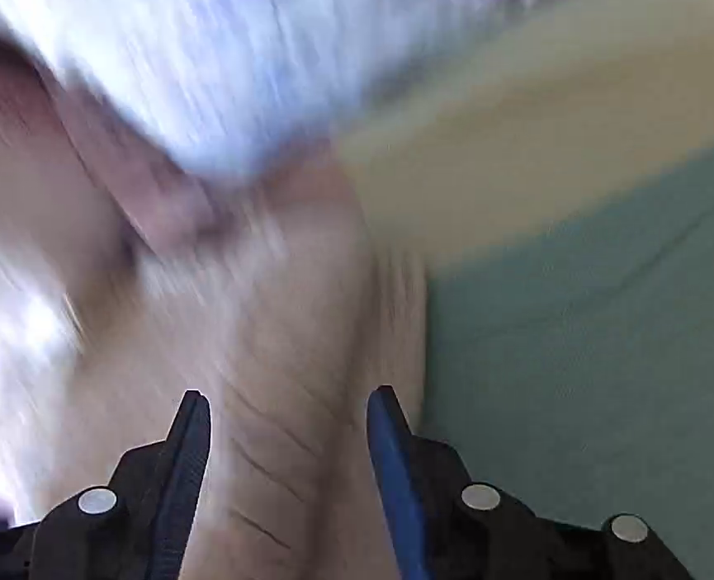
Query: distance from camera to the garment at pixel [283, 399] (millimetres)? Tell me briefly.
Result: Approximately 117 mm.
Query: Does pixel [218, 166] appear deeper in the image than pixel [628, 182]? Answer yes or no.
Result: yes
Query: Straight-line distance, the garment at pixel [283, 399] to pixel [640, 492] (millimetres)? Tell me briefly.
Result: approx 87 mm
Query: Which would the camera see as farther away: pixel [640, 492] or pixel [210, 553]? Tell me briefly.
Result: Pixel [640, 492], it's more distant.
